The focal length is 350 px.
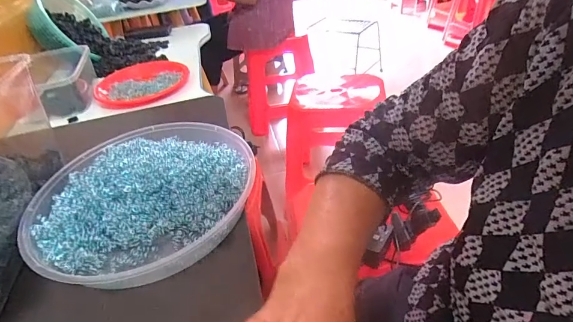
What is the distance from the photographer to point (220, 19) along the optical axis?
1.67 m

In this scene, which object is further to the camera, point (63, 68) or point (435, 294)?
point (63, 68)

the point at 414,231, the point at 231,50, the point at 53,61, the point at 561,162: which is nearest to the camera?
the point at 561,162

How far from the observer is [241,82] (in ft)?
7.70

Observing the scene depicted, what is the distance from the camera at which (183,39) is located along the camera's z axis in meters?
1.28

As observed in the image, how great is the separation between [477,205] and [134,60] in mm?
1122

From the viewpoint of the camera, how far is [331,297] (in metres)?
0.21

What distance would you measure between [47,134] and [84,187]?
254mm

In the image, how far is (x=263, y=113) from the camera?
1766 mm

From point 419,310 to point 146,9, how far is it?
1458mm

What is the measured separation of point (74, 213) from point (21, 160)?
0.14 metres

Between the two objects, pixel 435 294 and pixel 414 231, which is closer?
pixel 435 294

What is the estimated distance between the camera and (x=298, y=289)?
0.22 metres

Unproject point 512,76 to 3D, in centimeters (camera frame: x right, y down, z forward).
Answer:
(13.9, -5.2, 21.2)

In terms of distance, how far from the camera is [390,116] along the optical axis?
31.2cm

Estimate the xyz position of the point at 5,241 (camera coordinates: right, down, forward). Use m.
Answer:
(-0.267, 0.077, 0.329)

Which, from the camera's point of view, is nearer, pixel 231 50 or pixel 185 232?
pixel 185 232

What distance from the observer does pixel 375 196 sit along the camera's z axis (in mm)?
297

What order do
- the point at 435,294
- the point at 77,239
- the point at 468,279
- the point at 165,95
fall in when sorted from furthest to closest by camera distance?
1. the point at 165,95
2. the point at 77,239
3. the point at 435,294
4. the point at 468,279

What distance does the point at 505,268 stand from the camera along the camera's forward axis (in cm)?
21.3

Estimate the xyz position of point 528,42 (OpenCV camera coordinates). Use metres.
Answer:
(0.139, -0.068, 0.200)

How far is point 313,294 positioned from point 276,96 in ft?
7.02

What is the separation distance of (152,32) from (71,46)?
0.31m
